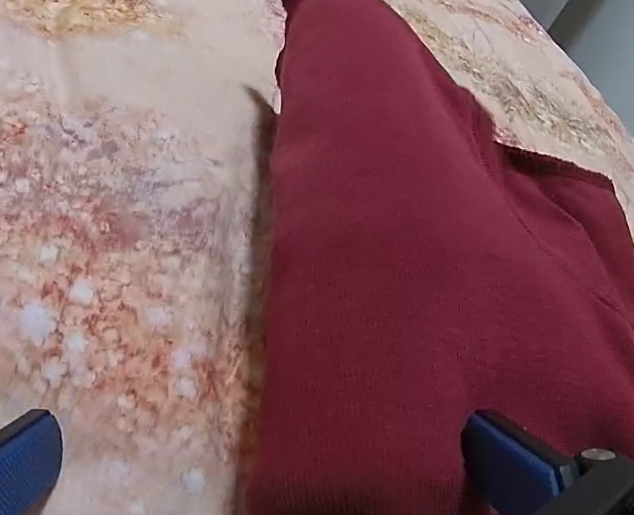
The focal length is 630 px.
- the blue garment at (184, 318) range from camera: can't see any blue garment
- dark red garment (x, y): (431, 276)
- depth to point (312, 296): 16.5 cm
